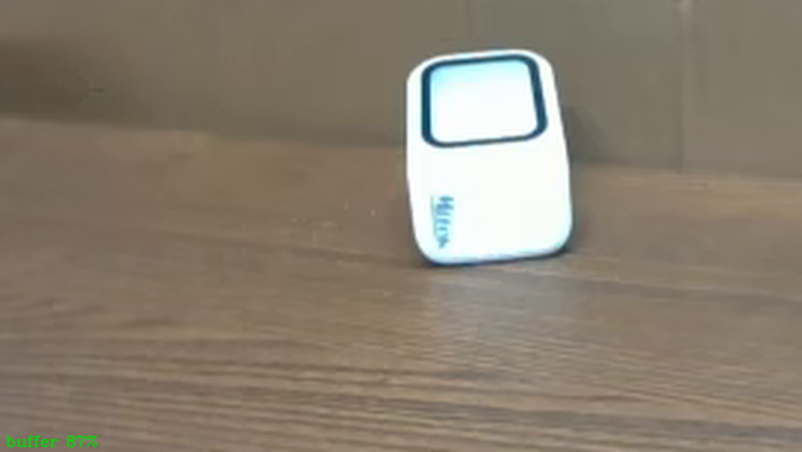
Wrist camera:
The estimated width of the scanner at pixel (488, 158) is 91 mm.
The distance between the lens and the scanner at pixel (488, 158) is 528 mm.
